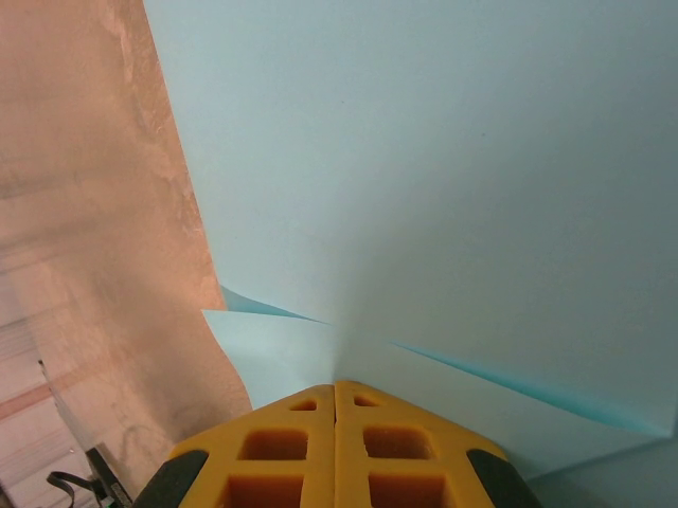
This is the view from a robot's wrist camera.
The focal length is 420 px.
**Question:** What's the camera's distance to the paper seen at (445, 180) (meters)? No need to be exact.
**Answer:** 0.06 meters

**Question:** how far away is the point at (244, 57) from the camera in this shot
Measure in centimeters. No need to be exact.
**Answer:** 8 centimeters

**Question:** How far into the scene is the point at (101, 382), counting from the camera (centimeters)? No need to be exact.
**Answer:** 30 centimeters

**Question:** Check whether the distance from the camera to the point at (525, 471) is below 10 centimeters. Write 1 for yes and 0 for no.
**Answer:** 1

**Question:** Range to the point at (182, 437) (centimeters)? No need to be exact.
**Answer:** 20 centimeters

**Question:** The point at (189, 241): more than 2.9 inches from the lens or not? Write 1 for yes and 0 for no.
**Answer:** 1

